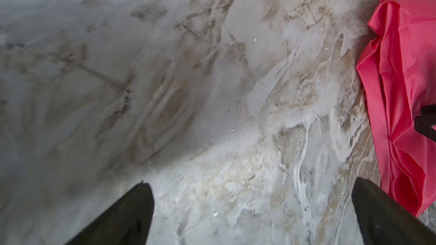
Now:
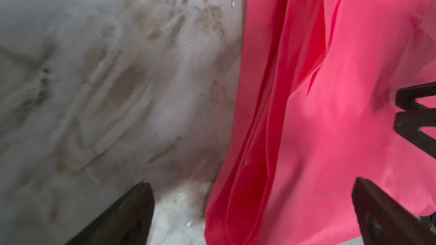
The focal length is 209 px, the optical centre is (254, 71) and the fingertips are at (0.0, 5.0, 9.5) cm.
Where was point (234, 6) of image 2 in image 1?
[255, 42]
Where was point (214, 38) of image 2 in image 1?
[239, 67]
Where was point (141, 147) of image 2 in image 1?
[183, 148]
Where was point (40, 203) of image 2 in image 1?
[118, 182]
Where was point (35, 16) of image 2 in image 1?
[124, 56]
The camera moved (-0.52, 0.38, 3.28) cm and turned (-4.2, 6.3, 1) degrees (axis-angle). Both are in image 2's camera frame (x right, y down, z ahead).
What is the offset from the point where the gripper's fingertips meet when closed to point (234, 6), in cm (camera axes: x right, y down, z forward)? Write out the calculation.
In image 1: (255, 42)
Lens distortion: small, but non-square pixels can throw off triangulation
Estimated depth ~ 12.5 cm
Right of the camera ~ -1.2 cm
Down from the camera ~ -3.6 cm
From the fingertips = (right, down, depth) - fingertips = (-1.2, -3.6, 12.5) - (0.0, 5.0, 9.5) = (-1.2, -8.6, 3.0) cm
Would the fingertips close on that exact spot? no
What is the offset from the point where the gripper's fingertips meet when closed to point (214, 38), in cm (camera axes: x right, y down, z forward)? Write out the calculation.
In image 1: (239, 67)
Lens distortion: small, but non-square pixels can throw off triangulation
Estimated depth ~ 11.9 cm
Right of the camera = (x - centre x) * depth / focal length = (214 - 254) * 11.9 / 209 = -2.3 cm
Down from the camera = (y - centre y) * depth / focal length = (38 - 71) * 11.9 / 209 = -1.9 cm
From the fingertips = (right, down, depth) - fingertips = (-2.3, -1.9, 11.9) - (0.0, 5.0, 9.5) = (-2.3, -6.9, 2.4) cm
Would the fingertips close on that exact spot? no
